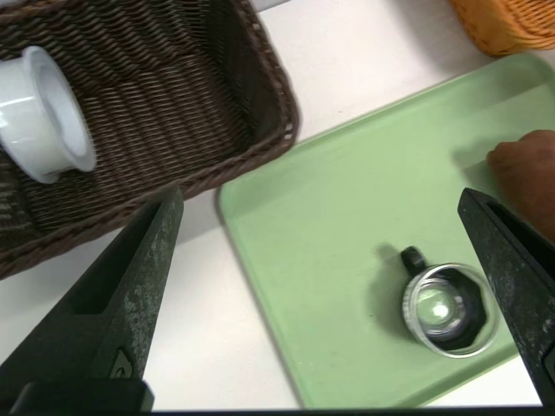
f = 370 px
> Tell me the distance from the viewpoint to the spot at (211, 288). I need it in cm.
Approximately 36.2 centimeters.
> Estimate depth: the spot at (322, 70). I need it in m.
Approximately 0.409 meters.
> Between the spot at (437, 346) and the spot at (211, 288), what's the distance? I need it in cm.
Approximately 20.8 centimeters.
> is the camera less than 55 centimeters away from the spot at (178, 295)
Yes.
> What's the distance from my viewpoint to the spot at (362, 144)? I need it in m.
Approximately 0.387 meters.
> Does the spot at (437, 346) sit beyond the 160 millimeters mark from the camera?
Yes.
